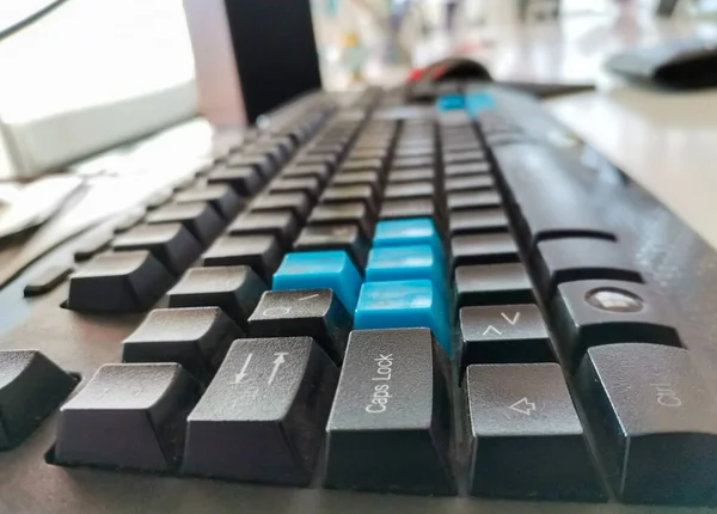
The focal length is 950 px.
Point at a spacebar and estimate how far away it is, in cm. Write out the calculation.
Location: (546, 196)
Opposite edges: (497, 147), (611, 239)
Span in pixels = sqrt((611 - 497)^2 + (239 - 147)^2) = 146 px
Actual span: about 3.6 cm
Depth = focal length * actual span / span in pixels = 950 * 3.6 / 146 = 23.4 cm
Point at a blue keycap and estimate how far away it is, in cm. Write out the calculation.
Location: (403, 307)
Opposite edges: (359, 300), (446, 316)
Span in pixels = sqrt((446 - 359)^2 + (316 - 300)^2) = 88 px
Actual span: about 1.7 cm
Depth = focal length * actual span / span in pixels = 950 * 1.7 / 88 = 18.4 cm
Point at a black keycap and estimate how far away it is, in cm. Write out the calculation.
Location: (392, 416)
Opposite edges: (388, 491), (396, 330)
Span in pixels = sqrt((396 - 388)^2 + (491 - 330)^2) = 161 px
Actual span: about 2.5 cm
Depth = focal length * actual span / span in pixels = 950 * 2.5 / 161 = 14.8 cm
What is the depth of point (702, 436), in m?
0.14
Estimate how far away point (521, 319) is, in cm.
17.0
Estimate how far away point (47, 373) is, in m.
0.17
